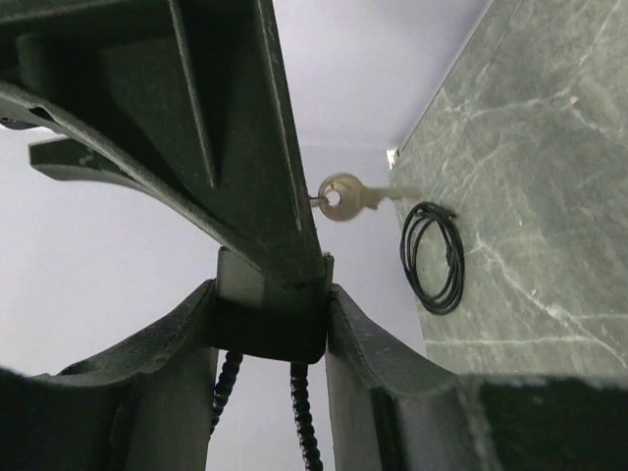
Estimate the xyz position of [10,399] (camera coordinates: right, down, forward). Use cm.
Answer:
(-2.8, 1.5, 3.7)

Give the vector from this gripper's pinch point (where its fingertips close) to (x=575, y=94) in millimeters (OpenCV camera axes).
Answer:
(263, -153, 265)

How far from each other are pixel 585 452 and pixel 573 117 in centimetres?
46.5

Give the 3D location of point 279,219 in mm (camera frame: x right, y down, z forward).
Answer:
(-9, -4, 112)

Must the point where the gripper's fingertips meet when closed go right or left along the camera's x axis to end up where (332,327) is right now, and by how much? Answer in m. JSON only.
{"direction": "right", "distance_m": 0.018}

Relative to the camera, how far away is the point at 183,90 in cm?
11.4

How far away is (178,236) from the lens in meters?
0.679

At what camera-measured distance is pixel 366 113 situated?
0.766m

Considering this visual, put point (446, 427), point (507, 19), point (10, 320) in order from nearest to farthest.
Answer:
point (446, 427)
point (507, 19)
point (10, 320)

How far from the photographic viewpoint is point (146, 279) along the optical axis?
2.086 ft

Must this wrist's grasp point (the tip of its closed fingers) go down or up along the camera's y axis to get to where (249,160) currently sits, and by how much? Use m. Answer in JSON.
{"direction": "up", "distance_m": 0.038}

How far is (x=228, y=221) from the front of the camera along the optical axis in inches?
4.38

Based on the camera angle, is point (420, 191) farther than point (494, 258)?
Yes

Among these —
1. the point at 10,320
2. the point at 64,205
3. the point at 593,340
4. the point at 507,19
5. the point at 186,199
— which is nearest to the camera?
the point at 186,199

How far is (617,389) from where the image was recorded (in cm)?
3.4

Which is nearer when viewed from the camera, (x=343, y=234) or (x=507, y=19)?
(x=507, y=19)

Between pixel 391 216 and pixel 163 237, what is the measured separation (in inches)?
15.98

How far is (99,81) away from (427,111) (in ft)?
2.113

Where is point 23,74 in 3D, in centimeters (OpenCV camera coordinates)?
(-7.5, -4.2, 10.5)

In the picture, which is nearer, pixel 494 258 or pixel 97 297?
pixel 494 258

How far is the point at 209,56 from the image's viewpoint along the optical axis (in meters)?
0.114

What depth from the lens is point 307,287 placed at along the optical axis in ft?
0.397

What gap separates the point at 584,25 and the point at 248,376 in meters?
0.566

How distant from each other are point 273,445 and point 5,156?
0.626m

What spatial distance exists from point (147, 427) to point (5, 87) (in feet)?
0.300

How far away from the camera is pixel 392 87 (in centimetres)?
71.5

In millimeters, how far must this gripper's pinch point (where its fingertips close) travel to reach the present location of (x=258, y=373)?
500
